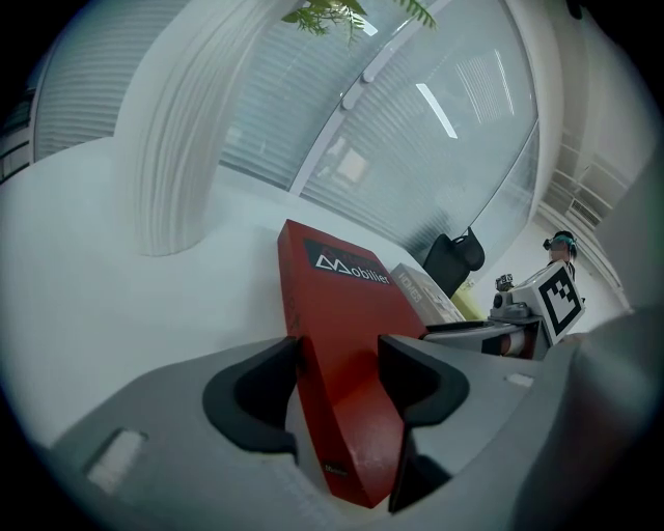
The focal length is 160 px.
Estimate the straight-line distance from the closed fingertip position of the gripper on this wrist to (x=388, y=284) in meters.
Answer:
0.081

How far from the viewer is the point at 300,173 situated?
0.395 m

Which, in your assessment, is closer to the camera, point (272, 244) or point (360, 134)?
point (272, 244)

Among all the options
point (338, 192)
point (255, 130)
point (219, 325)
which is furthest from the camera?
point (338, 192)

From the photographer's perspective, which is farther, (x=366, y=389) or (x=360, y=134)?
(x=360, y=134)

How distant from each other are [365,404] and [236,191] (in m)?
0.340

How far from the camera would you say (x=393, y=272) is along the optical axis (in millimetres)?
358

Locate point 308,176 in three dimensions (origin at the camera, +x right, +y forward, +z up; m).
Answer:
(-0.070, 0.408, 0.247)

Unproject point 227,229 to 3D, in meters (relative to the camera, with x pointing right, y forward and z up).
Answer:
(-0.129, 0.168, 0.042)

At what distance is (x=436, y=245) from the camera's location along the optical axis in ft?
2.339

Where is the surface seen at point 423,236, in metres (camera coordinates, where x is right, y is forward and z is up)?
(0.504, 0.795, 0.149)

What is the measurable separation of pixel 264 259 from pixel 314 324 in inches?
4.29

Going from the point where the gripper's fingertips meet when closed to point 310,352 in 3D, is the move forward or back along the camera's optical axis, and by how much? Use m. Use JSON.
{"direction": "back", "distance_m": 0.025}

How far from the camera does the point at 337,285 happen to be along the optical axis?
12.6cm

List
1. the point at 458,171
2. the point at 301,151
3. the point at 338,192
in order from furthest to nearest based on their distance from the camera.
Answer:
1. the point at 458,171
2. the point at 338,192
3. the point at 301,151

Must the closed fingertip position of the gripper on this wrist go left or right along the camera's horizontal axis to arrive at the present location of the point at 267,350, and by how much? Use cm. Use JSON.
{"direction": "left", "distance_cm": 3.8}

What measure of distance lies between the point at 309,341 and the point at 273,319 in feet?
0.167

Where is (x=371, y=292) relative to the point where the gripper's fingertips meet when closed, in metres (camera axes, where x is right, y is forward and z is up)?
(0.027, 0.030, 0.026)

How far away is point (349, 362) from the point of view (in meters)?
0.087

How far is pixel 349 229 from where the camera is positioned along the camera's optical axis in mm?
453

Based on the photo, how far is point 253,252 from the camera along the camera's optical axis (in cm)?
16.8

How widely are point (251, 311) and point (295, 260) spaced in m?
0.056

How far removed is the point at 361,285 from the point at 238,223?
0.177 meters

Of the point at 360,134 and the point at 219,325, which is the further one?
the point at 360,134

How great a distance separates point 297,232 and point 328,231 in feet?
0.673

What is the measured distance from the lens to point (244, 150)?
31.5cm

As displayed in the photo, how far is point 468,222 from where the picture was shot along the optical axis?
85.6 centimetres
